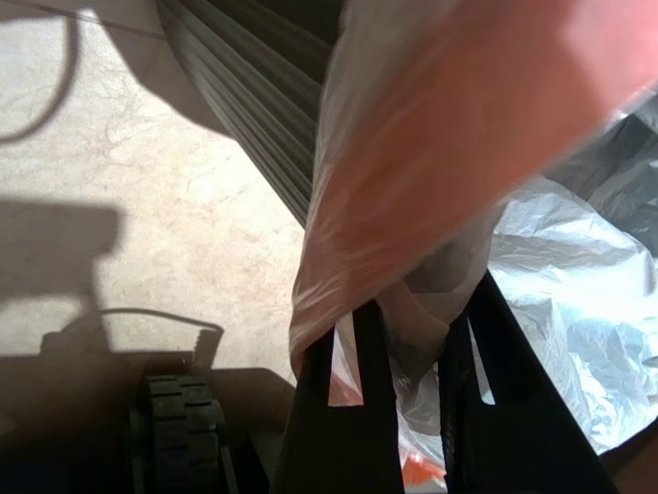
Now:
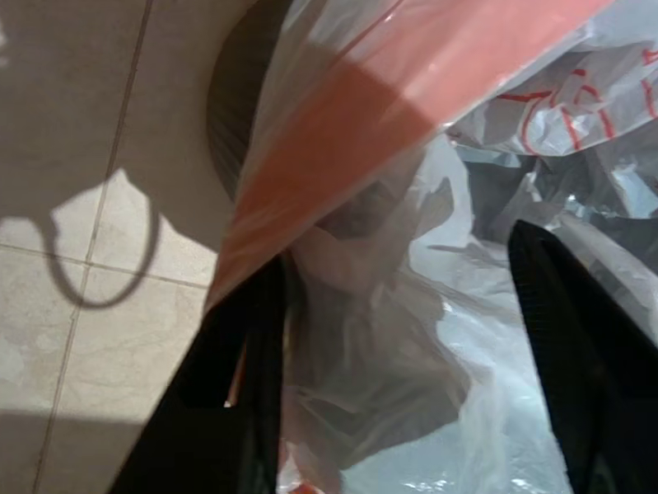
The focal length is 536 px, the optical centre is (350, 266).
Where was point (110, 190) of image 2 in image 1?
out of view
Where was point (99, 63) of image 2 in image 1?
out of view
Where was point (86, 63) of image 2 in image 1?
out of view
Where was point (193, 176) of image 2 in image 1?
out of view
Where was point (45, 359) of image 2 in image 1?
out of view
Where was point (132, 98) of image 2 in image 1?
out of view
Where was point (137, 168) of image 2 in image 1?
out of view
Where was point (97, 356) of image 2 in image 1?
out of view
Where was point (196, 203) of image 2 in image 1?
out of view
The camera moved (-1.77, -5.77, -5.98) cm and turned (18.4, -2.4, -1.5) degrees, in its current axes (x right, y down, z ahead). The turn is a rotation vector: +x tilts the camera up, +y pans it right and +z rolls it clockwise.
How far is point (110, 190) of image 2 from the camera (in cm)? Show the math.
In image 1: out of view, so can't triangulate
Depth ≈ 37.5 cm
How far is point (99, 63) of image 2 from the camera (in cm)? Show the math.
In image 1: out of view, so can't triangulate
Depth ≈ 34.5 cm
